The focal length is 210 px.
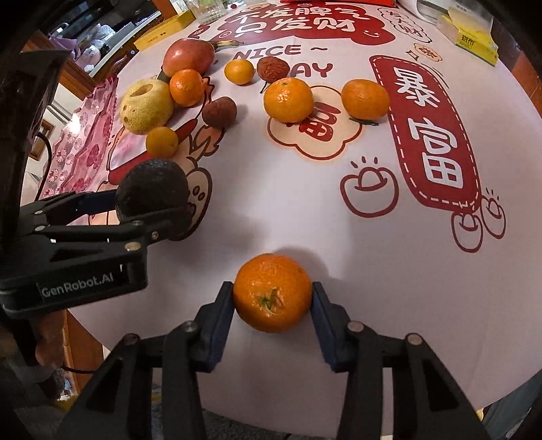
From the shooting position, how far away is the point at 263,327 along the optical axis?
0.097 metres

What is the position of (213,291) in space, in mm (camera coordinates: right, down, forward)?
(-42, 42, 142)

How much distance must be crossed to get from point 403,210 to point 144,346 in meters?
0.169

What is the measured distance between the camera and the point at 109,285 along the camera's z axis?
0.068 metres

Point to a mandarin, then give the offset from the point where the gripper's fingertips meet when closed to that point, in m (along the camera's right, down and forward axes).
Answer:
[272,292], offset (-0.001, -0.009, -0.036)

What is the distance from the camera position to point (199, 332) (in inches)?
2.80

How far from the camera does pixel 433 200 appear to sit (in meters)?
0.120

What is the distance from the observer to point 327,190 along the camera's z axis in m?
0.140

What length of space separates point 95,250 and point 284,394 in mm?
146

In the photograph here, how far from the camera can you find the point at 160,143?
15.9cm

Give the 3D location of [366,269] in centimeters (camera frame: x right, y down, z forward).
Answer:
(6.2, 2.4, 12.3)

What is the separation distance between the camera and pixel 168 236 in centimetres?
11.6

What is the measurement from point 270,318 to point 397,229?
0.102 m

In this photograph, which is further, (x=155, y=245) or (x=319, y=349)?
(x=155, y=245)

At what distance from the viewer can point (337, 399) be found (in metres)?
0.106

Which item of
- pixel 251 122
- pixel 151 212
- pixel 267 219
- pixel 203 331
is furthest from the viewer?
pixel 251 122

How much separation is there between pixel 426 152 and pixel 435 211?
0.173 ft

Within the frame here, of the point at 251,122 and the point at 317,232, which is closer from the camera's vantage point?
the point at 317,232
